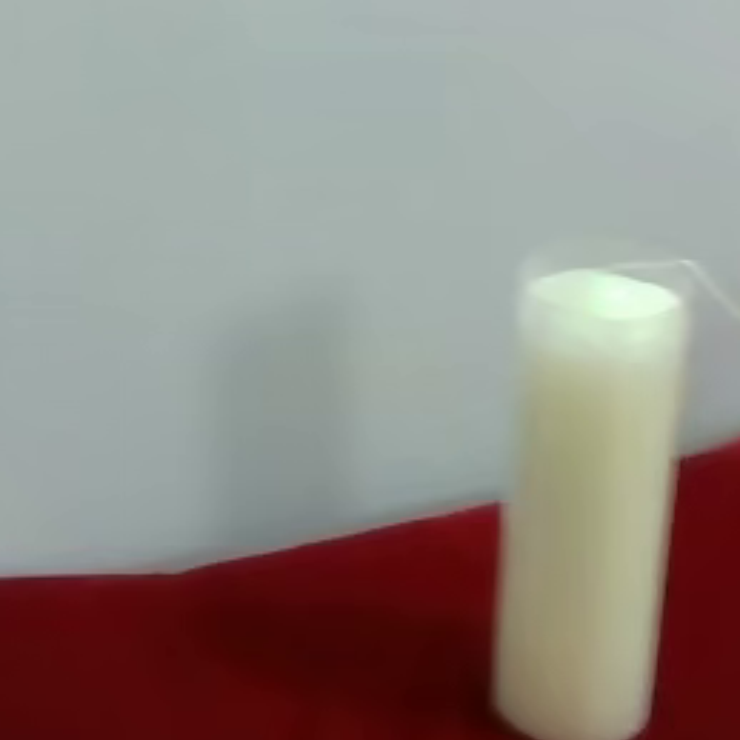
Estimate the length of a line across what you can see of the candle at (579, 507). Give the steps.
Real span: about 4.7 cm
Edge pixels: (508, 502), (671, 515)
Span in pixels = sqrt((671 - 508)^2 + (515 - 502)^2) = 164 px
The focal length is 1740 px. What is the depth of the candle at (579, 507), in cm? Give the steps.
Distance from the camera = focal length * real span / span in pixels = 1740 * 4.7 / 164 = 49.9 cm
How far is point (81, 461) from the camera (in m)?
0.603
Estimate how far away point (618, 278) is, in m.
0.496
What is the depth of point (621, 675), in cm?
52.9
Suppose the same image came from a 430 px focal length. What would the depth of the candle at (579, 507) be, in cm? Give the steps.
Distance from the camera = focal length * real span / span in pixels = 430 * 4.7 / 164 = 12.3 cm
